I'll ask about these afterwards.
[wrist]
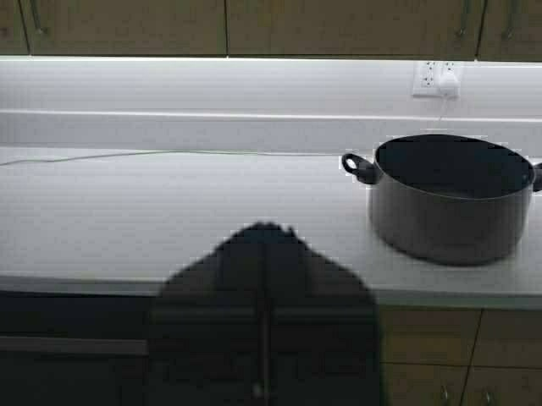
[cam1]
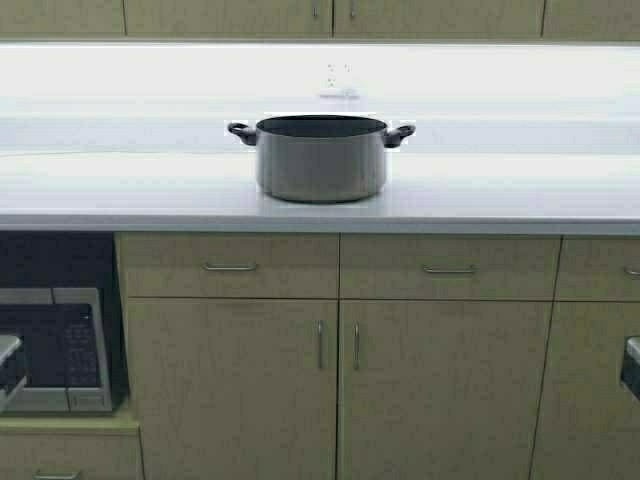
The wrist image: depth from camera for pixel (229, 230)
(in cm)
98.0
